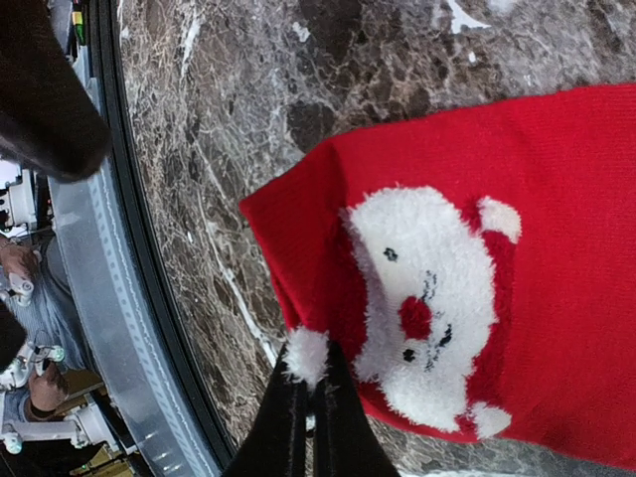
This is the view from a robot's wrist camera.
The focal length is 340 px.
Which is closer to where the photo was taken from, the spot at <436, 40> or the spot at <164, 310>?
the spot at <436, 40>
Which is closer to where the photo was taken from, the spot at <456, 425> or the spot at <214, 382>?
the spot at <456, 425>
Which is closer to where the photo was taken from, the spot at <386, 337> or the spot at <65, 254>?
the spot at <386, 337>
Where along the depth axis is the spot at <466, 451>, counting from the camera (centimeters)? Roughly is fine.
8 centimetres
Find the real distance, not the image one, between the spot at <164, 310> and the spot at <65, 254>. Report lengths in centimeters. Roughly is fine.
44 centimetres
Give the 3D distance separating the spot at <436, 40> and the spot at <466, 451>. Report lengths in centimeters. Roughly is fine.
11 centimetres
